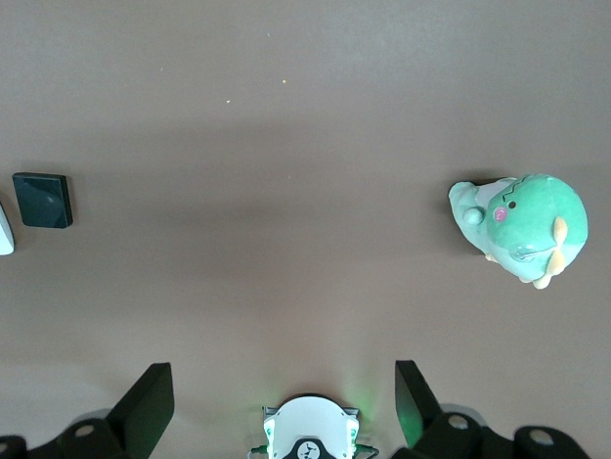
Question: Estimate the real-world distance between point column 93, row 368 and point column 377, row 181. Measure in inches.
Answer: 24.9 in.

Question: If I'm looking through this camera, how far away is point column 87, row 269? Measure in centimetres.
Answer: 63.9 cm.

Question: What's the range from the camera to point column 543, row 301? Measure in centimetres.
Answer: 63.2 cm.

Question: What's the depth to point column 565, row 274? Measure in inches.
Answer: 24.1 in.

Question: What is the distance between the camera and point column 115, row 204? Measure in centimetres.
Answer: 59.3 cm.

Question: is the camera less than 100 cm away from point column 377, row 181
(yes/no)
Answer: Yes.

